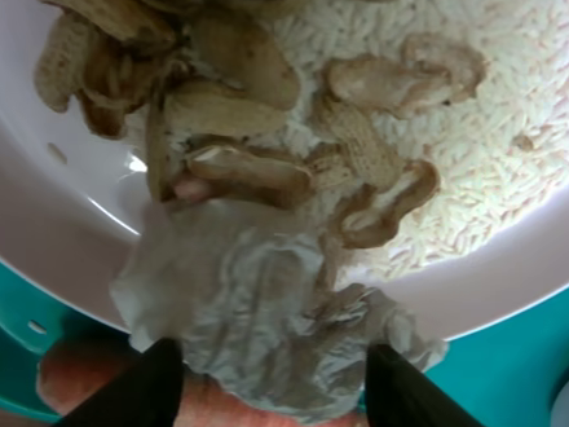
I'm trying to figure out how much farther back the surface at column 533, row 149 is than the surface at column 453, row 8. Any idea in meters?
By about 0.028 m.
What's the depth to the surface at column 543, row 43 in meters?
I'd estimate 0.093 m.
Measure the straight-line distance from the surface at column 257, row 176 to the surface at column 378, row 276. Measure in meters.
Roughly 0.050 m.
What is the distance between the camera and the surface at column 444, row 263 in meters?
0.124 m from the camera.
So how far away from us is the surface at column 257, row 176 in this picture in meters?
The camera is 0.102 m from the surface at column 257, row 176.
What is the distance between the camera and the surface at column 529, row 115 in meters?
Depth: 0.103 m.
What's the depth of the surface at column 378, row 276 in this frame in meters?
It's roughly 0.126 m from the lens.
